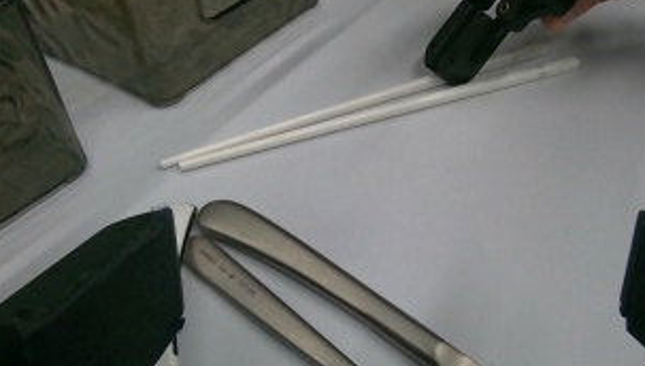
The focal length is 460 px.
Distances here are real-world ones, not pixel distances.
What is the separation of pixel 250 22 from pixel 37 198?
5.61 inches

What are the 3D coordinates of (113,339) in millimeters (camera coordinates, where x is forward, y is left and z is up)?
(71, 31, -23)

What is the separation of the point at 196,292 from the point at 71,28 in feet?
0.493

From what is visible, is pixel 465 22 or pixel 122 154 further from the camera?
pixel 465 22

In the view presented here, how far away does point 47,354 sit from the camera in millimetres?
58

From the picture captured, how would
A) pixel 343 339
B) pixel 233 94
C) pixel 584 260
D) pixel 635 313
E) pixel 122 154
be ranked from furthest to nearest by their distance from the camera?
1. pixel 233 94
2. pixel 122 154
3. pixel 584 260
4. pixel 343 339
5. pixel 635 313

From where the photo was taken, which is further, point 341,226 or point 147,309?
point 341,226

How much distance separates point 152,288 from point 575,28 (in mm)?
347

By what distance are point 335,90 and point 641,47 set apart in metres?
0.228

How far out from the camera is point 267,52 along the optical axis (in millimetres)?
281

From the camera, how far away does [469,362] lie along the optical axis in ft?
0.506

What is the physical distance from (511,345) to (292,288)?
0.083 m

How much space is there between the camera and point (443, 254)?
0.614 feet

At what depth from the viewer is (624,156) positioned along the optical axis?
0.232 m

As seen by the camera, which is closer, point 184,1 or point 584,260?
point 584,260

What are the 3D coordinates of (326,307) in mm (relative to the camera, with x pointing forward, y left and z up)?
(171, -2, -46)

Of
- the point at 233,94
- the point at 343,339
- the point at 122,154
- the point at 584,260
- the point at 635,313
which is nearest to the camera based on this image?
the point at 635,313

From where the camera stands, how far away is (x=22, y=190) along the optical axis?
0.190m

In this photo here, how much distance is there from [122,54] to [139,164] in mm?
54

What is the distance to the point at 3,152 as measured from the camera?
176mm

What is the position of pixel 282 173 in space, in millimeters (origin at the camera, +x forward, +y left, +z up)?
(215, 18, 4)

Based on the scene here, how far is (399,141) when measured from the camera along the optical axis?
0.233 meters

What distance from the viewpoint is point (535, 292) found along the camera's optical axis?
0.175 m
